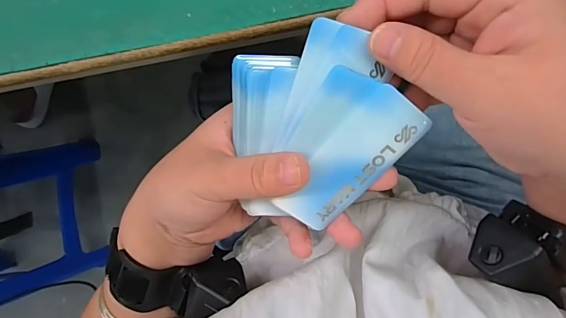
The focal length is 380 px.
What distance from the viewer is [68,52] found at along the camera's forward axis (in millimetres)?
224

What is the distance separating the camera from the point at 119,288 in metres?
0.25

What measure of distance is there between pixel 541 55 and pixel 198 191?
0.16 meters

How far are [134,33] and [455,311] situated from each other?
22.3 cm

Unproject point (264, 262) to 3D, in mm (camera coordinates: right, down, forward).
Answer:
(-14, 77, 285)

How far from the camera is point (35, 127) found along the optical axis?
105.2cm

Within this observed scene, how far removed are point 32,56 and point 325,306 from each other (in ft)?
0.73

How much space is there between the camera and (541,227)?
0.20 meters

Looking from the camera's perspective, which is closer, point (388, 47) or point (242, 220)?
point (388, 47)

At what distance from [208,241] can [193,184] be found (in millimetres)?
57

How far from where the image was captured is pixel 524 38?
0.14 meters

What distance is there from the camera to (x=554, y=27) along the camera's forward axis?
141mm

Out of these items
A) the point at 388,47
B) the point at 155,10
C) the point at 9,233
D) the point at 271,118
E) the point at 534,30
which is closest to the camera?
the point at 534,30

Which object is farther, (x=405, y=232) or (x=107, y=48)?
(x=405, y=232)

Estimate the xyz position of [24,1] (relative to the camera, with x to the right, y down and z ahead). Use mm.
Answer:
(-151, -92, 222)

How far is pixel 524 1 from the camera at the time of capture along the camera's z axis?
0.14 meters

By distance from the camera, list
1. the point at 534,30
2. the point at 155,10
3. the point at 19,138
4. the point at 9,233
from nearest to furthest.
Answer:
the point at 534,30
the point at 155,10
the point at 9,233
the point at 19,138

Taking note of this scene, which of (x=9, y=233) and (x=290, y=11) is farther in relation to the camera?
(x=9, y=233)

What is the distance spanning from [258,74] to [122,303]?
0.18 m

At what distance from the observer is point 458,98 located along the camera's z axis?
6.14 inches

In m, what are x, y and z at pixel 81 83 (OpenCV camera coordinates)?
(-0.541, -0.203, 1.020)

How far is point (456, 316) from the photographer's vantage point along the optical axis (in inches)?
6.95

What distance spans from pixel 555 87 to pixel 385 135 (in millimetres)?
69
